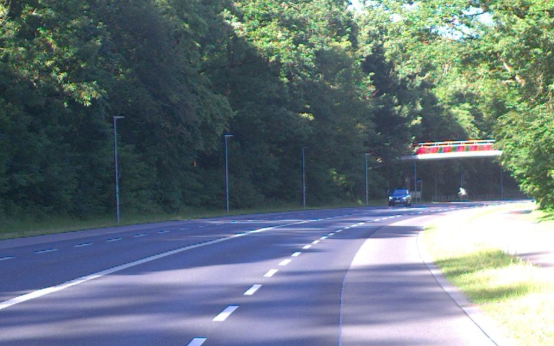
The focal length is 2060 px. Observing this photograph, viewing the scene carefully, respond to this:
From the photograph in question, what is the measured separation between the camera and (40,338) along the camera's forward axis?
71.5 feet

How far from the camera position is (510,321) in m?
25.4

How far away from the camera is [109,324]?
2411 cm

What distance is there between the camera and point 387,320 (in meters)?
25.7

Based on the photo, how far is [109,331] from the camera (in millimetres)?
23003

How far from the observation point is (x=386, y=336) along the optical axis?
74.5 ft

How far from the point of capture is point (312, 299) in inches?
1186

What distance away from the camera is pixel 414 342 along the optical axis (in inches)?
857

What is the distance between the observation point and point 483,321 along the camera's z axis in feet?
84.2
